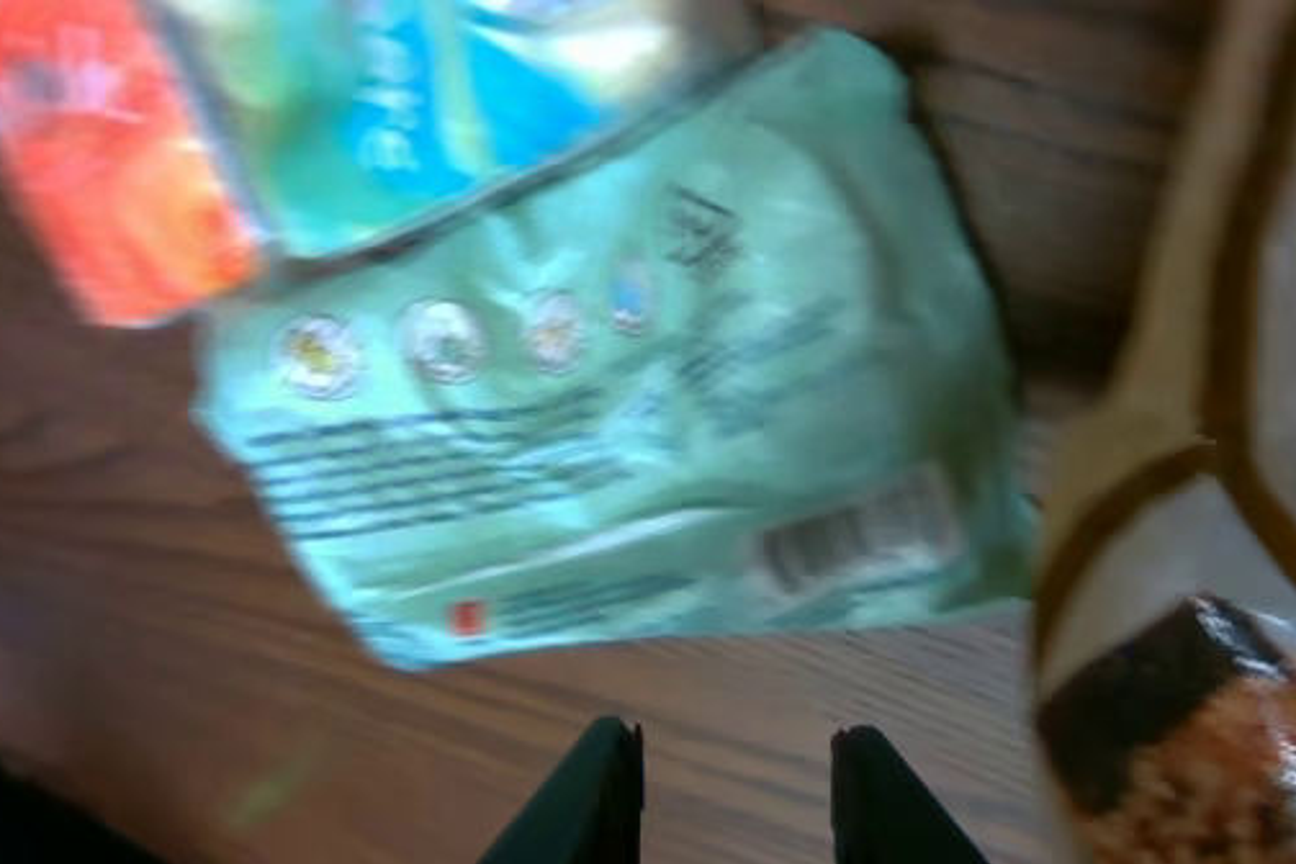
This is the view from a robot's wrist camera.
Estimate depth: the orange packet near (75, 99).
12 centimetres
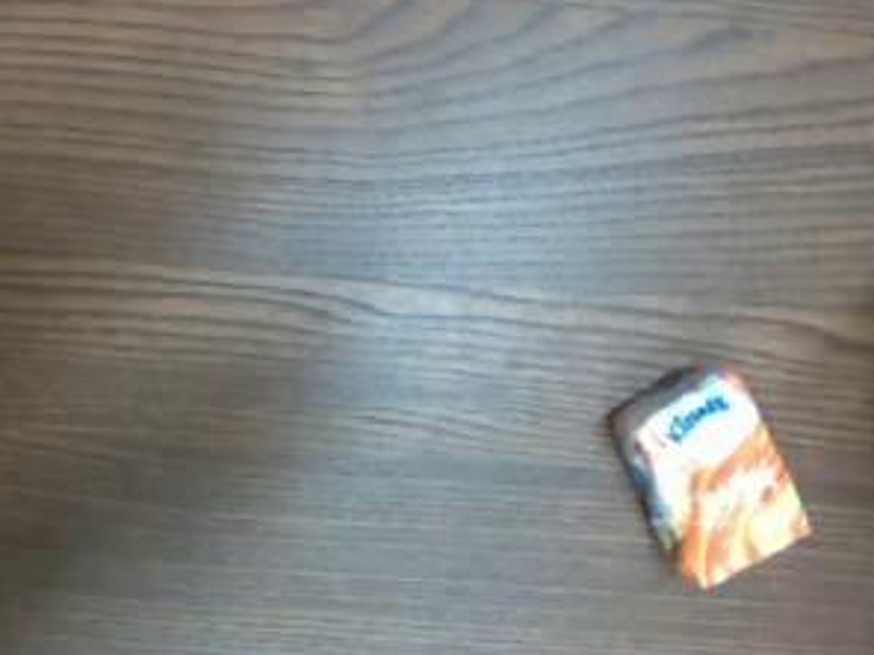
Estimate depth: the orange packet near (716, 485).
38 centimetres
